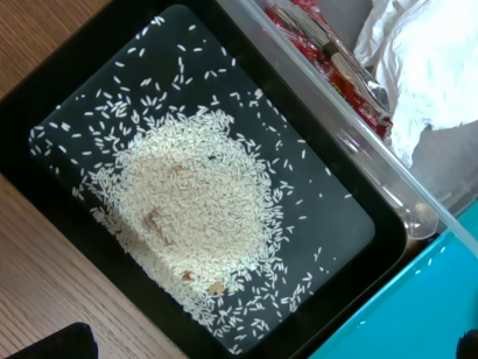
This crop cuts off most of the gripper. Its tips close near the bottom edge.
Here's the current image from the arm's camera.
Query: Looking at the wrist camera feed, what's the up/down separation between the black tray at 50,85 and the gripper's pointing line in mm? Format: JSON Positive means up.
Result: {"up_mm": 34}
Query: How much farther forward along the approach axis is the black tray at 50,85 than the fingertips in mm? Format: JSON
Result: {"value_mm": 215}
Query: Give the horizontal offset in the image from the fingertips to the black tray at 50,85. (in mm) Format: JSON Positive means right.
Result: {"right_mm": -167}
